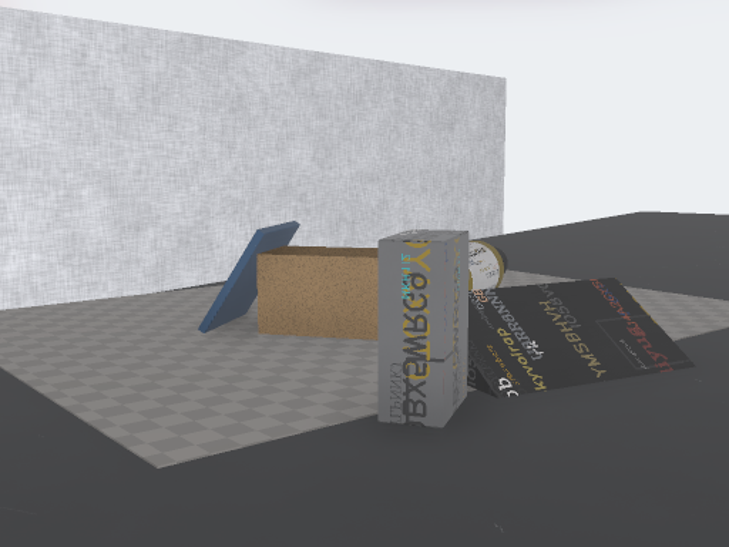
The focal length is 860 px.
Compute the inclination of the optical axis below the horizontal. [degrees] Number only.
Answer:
8
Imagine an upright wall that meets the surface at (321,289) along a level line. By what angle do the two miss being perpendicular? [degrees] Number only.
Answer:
90
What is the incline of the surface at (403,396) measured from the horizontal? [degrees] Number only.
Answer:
90
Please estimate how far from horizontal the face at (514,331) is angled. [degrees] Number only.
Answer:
32
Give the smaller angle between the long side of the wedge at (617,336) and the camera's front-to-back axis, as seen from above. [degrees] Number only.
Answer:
63
